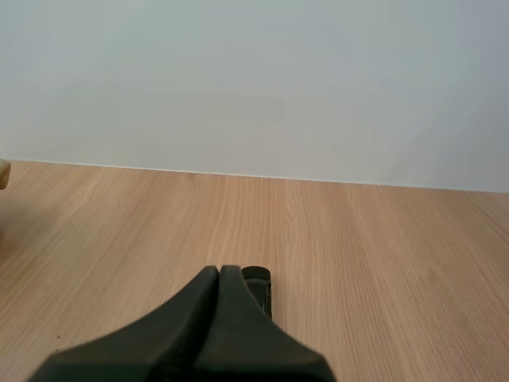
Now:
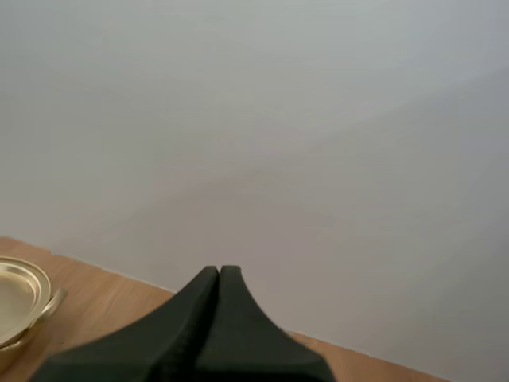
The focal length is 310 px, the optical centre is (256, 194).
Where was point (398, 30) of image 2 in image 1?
out of view
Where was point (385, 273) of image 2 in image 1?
[427, 66]
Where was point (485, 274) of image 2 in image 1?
out of view
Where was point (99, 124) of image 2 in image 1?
out of view
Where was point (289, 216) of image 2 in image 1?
[285, 13]
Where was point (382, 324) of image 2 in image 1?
[428, 142]
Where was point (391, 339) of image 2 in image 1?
[441, 159]
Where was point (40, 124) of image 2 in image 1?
out of view
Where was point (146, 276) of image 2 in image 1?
[130, 159]
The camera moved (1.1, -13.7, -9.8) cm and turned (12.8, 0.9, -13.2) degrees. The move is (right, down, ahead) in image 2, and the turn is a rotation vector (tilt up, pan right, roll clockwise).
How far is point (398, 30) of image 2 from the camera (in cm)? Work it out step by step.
In image 1: out of view, so can't triangulate
Depth by eye ≈ 35.4 cm
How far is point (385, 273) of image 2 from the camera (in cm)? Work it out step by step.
In image 1: (427, 66)
Lens distortion: small
Without the rotation = (427, 66) rotated by (-12.8, -0.9, 13.2) degrees = (428, 180)
Shift in y = 180 - 273 = -93 px
Pixels from centre = 180 - 194 = -14 px
Depth = (focal length * move down - pixels from centre * move ahead) / shift = (310 * (-13.7) - (-14) * (-9.8)) / (-93) = (-4247 - 137.2) / (-93) = -4384.2 / (-93) = 47.1 cm
